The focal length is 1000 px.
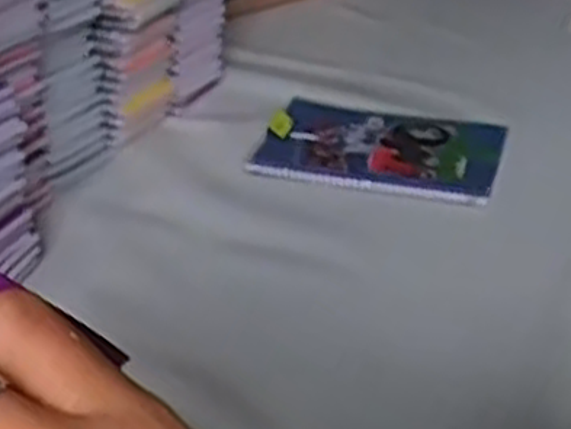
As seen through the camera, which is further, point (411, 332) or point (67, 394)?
point (411, 332)

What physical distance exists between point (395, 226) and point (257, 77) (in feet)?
1.158

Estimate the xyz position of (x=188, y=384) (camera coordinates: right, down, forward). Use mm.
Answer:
(-61, 106, 622)

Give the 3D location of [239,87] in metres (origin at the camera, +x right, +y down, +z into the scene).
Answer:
(-0.050, -0.136, 1.076)

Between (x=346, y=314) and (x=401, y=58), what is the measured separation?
55.7cm

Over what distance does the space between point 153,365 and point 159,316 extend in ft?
0.174

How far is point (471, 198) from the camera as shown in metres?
0.850

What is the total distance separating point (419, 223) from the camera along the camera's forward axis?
82.1cm

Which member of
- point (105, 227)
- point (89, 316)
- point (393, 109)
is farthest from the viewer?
point (393, 109)

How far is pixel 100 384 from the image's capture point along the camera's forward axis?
6.61 inches

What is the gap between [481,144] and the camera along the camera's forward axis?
3.021 feet

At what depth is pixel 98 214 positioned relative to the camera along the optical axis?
0.821 meters

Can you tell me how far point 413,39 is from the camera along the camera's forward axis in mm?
1225

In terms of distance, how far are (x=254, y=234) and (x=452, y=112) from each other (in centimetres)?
31.4

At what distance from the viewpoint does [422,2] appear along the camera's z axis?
1319 millimetres

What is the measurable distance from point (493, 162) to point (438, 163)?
4.9cm

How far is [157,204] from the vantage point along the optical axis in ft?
2.720

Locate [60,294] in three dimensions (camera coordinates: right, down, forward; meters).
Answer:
(-0.158, 0.056, 0.699)

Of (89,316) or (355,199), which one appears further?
(355,199)

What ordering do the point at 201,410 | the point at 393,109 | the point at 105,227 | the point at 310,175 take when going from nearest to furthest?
the point at 201,410, the point at 105,227, the point at 310,175, the point at 393,109

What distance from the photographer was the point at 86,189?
87.0 cm

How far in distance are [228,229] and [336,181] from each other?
12.3 centimetres

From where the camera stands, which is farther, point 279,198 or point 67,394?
point 279,198
